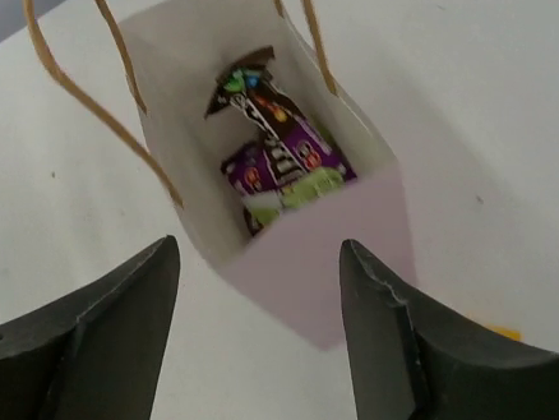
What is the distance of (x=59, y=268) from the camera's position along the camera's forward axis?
1.527ft

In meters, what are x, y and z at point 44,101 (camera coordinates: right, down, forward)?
(-0.270, -0.124, 0.566)

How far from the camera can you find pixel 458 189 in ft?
1.25

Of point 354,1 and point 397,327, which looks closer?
point 397,327

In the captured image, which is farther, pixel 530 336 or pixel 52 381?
pixel 530 336

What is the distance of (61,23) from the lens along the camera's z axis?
0.62m

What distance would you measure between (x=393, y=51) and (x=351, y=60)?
0.04 m

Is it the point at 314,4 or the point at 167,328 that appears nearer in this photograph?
the point at 167,328

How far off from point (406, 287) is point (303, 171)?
0.712ft

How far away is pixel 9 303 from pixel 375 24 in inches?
17.03

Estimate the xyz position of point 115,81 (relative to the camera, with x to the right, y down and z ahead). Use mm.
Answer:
(-180, -142, 544)

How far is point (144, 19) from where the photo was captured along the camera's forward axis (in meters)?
0.25

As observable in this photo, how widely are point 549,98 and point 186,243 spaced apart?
1.045 ft

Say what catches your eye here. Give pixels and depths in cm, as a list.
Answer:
- green packet [300,192]: 31.8 cm
- purple packet [283,156]: 31.9 cm

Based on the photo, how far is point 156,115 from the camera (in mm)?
247

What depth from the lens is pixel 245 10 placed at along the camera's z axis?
0.867ft

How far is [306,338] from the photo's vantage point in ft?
1.21

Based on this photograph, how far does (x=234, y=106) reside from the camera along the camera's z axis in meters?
0.31
